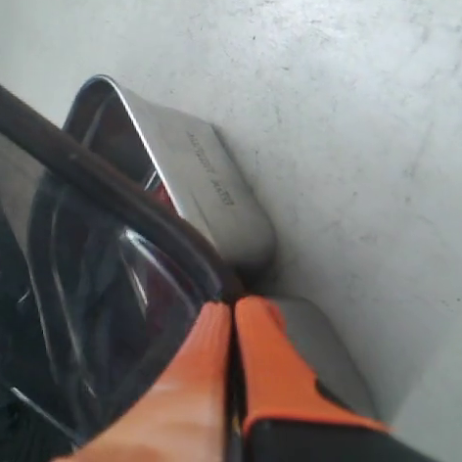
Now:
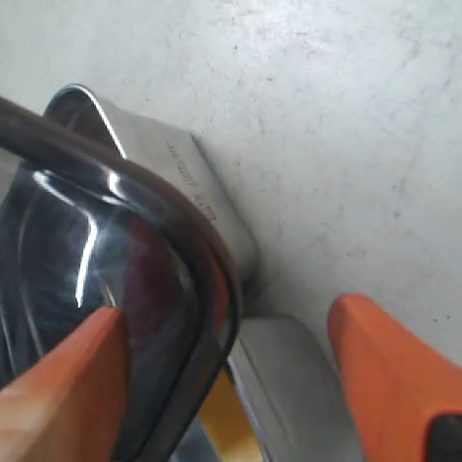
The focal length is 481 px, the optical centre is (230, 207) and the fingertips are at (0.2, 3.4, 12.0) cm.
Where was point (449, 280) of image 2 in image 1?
[460, 263]
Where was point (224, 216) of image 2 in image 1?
[242, 203]
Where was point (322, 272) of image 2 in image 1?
[336, 257]
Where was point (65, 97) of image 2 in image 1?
[92, 87]
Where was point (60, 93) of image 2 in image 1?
[87, 84]
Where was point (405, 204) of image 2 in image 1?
[416, 188]
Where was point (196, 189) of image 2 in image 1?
[215, 175]
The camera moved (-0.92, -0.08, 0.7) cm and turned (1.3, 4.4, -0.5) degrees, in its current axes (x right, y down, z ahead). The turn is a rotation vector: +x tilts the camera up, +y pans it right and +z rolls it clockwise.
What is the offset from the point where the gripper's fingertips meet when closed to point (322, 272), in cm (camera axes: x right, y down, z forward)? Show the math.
Same point in image 1: (336, 257)
Lens distortion: small
Corrected for the turn = (336, 257) rotated by (-1.3, -4.4, 0.5) degrees = (298, 268)
Shift in x = 298 - 322 = -24 px
Pixels from centre = 298 - 230 = 68 px
Depth = (focal length × move right - pixels from centre × move ahead) / shift = (481 × (-0.92) - 68 × 0.7) / (-24) = (-442.52 - 47.6) / (-24) = -490.12 / (-24) = 20.4 cm
Right of the camera = (x - centre x) × depth / focal length = (322 - 230) × 20.4 / 481 = 3.9 cm
Down from the camera = (y - centre y) × depth / focal length = (272 - 207) × 20.4 / 481 = 2.8 cm
From the fingertips = (right, down, depth) - fingertips = (3.9, 2.8, 20.4) - (0.2, 3.4, 12.0) = (3.7, -0.6, 8.4) cm
Between the fingers? no
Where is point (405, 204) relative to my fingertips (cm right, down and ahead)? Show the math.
Same point in image 1: (416, 188)
Lens distortion: small
Corrected for the turn = (416, 188) rotated by (-1.3, -4.4, 0.5) degrees = (375, 201)
Shift in x = 375 - 405 = -30 px
Pixels from centre = 375 - 230 = 145 px
Depth = (focal length × move right - pixels from centre × move ahead) / shift = (481 × (-0.92) - 145 × 0.7) / (-30) = (-442.52 - 101.5) / (-30) = -544.02 / (-30) = 18.1 cm
Right of the camera = (x - centre x) × depth / focal length = (405 - 230) × 18.1 / 481 = 6.6 cm
Down from the camera = (y - centre y) × depth / focal length = (204 - 207) × 18.1 / 481 = -0.1 cm
From the fingertips = (right, down, depth) - fingertips = (6.6, -0.1, 18.1) - (0.2, 3.4, 12.0) = (6.4, -3.5, 6.1) cm
Between the fingers? no
